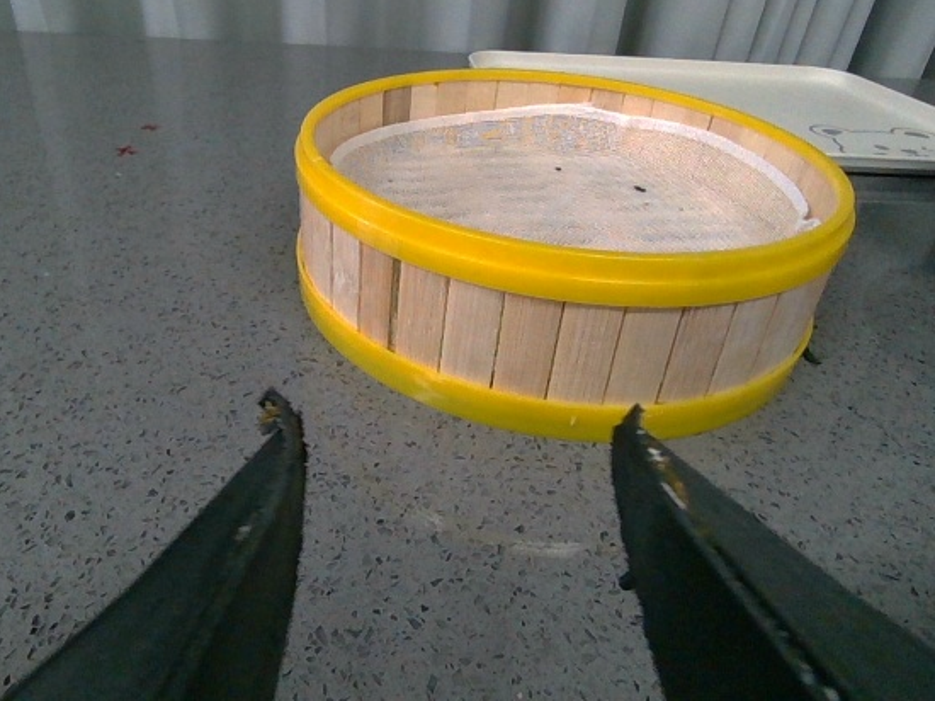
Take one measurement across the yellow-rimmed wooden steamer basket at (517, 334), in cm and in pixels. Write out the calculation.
Physical span ≈ 17.6 cm
Edge pixels: (302, 209), (818, 298)
Span in pixels = √((818 − 302)² + (298 − 209)²) = 524 px
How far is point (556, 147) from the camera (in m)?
0.367
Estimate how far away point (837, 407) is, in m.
0.240
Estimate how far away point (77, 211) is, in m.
0.344
